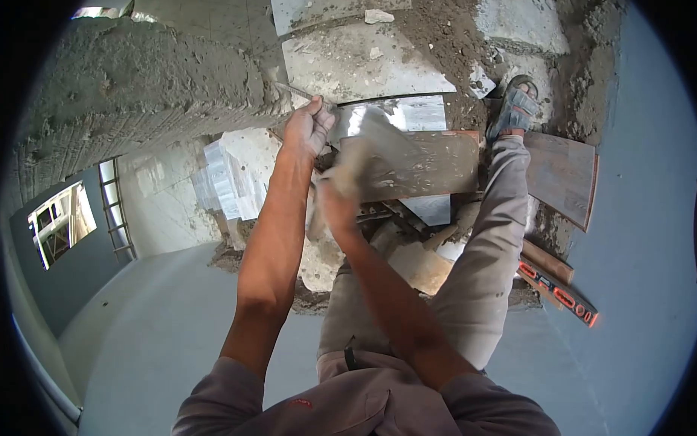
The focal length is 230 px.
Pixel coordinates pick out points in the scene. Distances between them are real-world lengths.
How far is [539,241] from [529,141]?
0.475 metres

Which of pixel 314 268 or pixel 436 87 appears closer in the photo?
pixel 436 87

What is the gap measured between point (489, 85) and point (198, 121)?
0.714 meters

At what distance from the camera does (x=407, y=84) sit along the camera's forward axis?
1.515 ft

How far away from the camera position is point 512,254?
352 millimetres

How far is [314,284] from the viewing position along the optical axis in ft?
4.438

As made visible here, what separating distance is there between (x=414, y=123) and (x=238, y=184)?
0.841 m

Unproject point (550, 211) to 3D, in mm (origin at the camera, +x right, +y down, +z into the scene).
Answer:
(868, -44, 716)

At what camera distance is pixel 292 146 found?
32.6 cm

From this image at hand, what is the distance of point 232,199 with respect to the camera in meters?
1.065

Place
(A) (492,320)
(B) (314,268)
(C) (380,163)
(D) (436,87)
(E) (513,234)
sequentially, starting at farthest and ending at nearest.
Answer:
(B) (314,268), (C) (380,163), (D) (436,87), (E) (513,234), (A) (492,320)

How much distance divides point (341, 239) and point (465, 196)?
0.500 meters

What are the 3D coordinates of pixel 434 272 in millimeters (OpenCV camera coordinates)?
(366, 231, 925)

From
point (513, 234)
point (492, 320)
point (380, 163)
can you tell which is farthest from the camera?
point (380, 163)

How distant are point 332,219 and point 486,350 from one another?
384mm

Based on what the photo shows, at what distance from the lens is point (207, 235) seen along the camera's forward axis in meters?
2.846

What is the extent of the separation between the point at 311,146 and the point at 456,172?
1.530ft

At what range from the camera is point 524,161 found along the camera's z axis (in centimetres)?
46.7

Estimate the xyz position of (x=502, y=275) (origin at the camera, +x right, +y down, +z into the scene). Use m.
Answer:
(0.278, 0.102, 0.343)

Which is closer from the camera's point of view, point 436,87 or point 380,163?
point 436,87

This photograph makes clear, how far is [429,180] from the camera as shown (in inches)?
25.09

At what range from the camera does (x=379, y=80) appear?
1.519ft

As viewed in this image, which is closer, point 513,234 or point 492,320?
point 492,320
